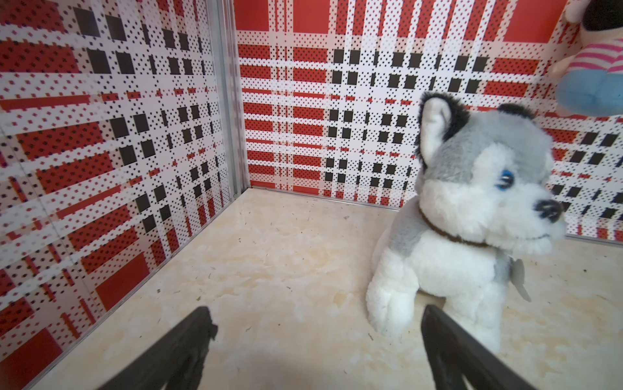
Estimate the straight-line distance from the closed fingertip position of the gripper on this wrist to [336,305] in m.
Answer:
0.191

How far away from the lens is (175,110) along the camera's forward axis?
1.175ft

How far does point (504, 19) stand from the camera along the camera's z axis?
35.1 centimetres

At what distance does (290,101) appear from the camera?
1.546 feet

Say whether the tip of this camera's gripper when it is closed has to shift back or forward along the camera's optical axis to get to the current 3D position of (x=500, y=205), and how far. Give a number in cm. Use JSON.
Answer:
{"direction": "forward", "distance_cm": 7.3}

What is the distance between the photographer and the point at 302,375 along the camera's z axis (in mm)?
204

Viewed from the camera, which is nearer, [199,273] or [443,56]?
[199,273]

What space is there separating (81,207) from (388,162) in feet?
1.634

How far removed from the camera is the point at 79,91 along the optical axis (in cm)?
23.3

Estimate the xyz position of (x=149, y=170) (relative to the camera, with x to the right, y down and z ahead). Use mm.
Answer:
(-247, -32, 328)

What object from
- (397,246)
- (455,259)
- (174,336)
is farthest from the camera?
(397,246)

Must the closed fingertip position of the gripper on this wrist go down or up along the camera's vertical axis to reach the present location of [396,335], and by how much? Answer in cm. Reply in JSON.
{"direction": "down", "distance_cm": 9.6}

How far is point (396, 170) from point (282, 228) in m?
0.277

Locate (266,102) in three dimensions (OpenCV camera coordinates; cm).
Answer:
(-10.3, -18.6, 48.1)

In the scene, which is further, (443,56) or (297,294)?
(443,56)

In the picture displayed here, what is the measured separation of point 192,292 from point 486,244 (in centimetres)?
33.3

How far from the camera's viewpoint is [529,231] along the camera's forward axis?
159 mm

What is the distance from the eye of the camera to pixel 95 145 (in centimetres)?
25.5

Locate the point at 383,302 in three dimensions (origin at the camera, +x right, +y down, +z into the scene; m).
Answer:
(0.077, 0.113, 0.242)

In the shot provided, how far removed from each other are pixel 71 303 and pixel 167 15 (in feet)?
1.237

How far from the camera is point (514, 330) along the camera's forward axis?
0.251 meters

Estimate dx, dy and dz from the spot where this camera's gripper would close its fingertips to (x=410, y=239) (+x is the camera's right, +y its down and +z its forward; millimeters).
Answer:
(101, -5, 133)

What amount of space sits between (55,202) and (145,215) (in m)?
0.104

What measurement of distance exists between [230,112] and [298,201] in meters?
0.233

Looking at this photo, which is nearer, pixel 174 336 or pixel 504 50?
pixel 174 336

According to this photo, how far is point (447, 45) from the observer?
37.9cm

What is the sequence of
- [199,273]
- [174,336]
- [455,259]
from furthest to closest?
[199,273], [455,259], [174,336]
